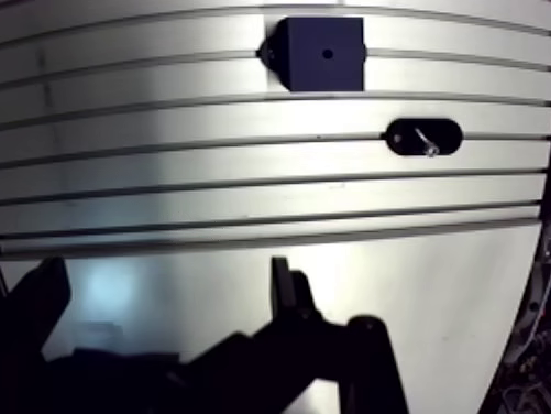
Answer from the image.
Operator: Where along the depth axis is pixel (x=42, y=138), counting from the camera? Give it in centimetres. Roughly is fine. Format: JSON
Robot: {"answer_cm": 45}
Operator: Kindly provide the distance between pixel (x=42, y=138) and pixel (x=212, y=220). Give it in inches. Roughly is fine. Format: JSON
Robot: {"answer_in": 9}
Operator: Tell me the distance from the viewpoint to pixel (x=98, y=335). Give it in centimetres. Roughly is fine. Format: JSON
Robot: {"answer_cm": 54}
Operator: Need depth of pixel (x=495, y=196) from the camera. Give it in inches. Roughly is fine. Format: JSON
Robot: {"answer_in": 21}
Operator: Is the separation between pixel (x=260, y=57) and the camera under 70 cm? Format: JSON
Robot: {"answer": true}
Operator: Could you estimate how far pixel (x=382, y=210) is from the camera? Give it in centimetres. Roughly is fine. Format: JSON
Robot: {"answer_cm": 53}
